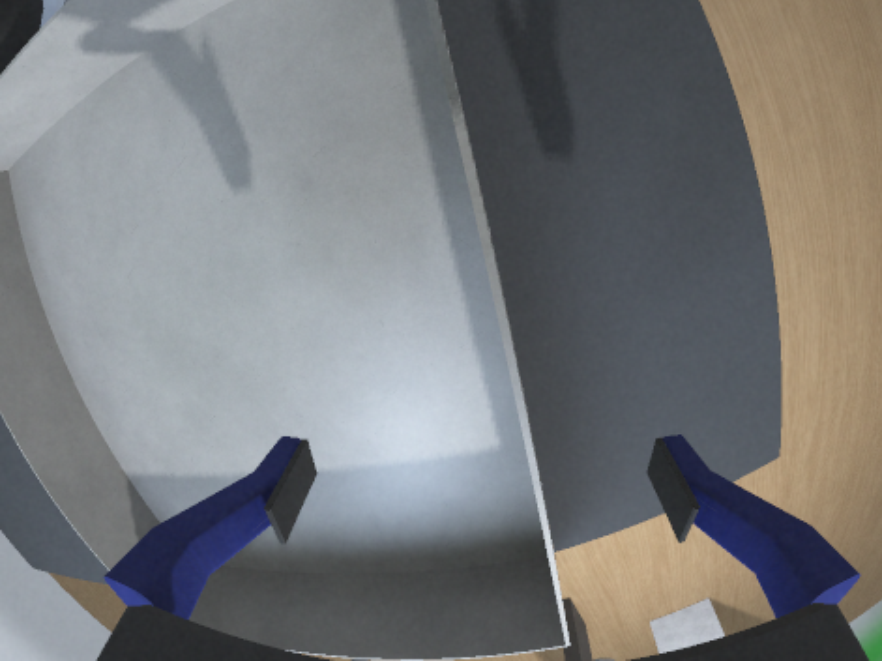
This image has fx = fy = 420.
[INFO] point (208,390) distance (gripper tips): 14.3cm
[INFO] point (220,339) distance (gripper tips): 12.9cm
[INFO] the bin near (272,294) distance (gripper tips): 10.6cm
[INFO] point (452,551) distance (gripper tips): 13.0cm
